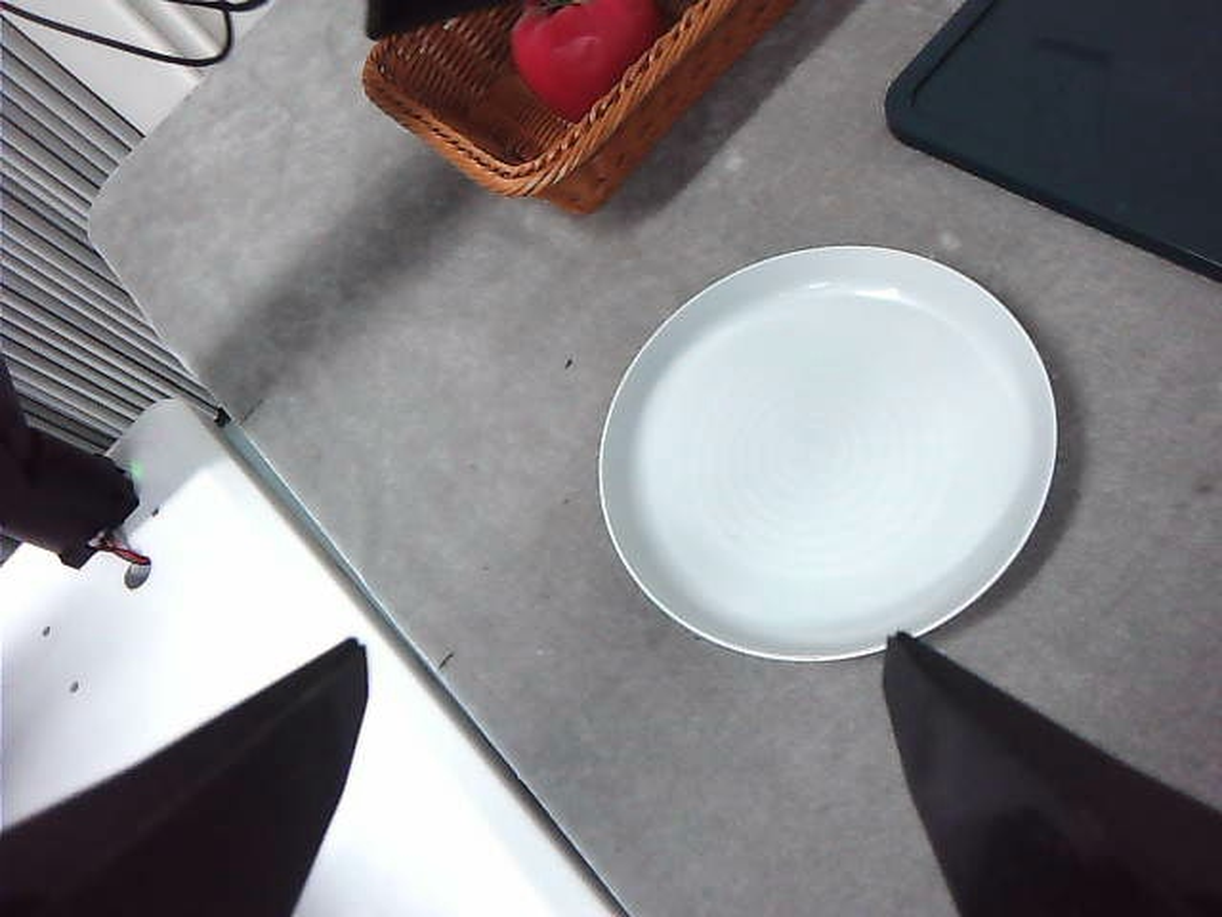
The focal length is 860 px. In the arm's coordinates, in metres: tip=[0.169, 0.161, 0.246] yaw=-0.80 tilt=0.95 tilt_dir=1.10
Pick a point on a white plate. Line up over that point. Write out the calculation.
White plate: pixel (829, 453)
Going straight down, the gripper lands at: (887, 832)
Error right in the image ≈ -0.001 m
Error up in the image ≈ 0.146 m
Image right, in the arm's axes = (cos(yaw), sin(yaw)) = (cos(-0.80), sin(-0.80)) = (0.697, -0.717)
Image up, in the arm's axes = (-sin(yaw), cos(yaw)) = (0.717, 0.697)
Move = error right × image right + error up × image up = -0.001 × (0.697, -0.717) + 0.146 × (0.717, 0.697) = (0.104, 0.102) m
New position = tip + move = (0.169, 0.161) + (0.104, 0.102) = (0.273, 0.263) m
Length of the move = √(0.104² + 0.102²) = 0.146 m
Already lined up (within 0.02 m)? 0.146 ≥ 0.02, so no
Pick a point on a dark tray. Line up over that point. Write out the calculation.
Dark tray: pixel (1079, 104)
Going straight down, the gripper lands at: (887, 832)
Error right in the image ≈ 0.127 m
Error up in the image ≈ 0.292 m
Image right, in the arm's axes = (cos(yaw), sin(yaw)) = (cos(-0.80), sin(-0.80)) = (0.697, -0.717)
Image up, in the arm's axes = (-sin(yaw), cos(yaw)) = (0.717, 0.697)
Move = error right × image right + error up × image up = 0.127 × (0.697, -0.717) + 0.292 × (0.717, 0.697) = (0.298, 0.112) m
New position = tip + move = (0.169, 0.161) + (0.298, 0.112) = (0.467, 0.273) m
Length of the move = √(0.298² + 0.112²) = 0.318 m
Already lined up (within 0.02 m)? 0.318 ≥ 0.02, so no
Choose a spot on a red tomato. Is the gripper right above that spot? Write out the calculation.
Red tomato: pixel (575, 46)
Going straight down, the gripper lands at: (887, 832)
Error right in the image ≈ -0.092 m
Error up in the image ≈ 0.364 m
Image right, in the arm's axes = (cos(yaw), sin(yaw)) = (cos(-0.80), sin(-0.80)) = (0.697, -0.717)
Image up, in the arm's axes = (-sin(yaw), cos(yaw)) = (0.717, 0.697)
Move = error right × image right + error up × image up = -0.092 × (0.697, -0.717) + 0.364 × (0.717, 0.697) = (0.197, 0.320) m
New position = tip + move = (0.169, 0.161) + (0.197, 0.320) = (0.366, 0.481) m
Length of the move = √(0.197² + 0.320²) = 0.376 m
Lined up (within 0.02 m)? 0.376 ≥ 0.02, so no
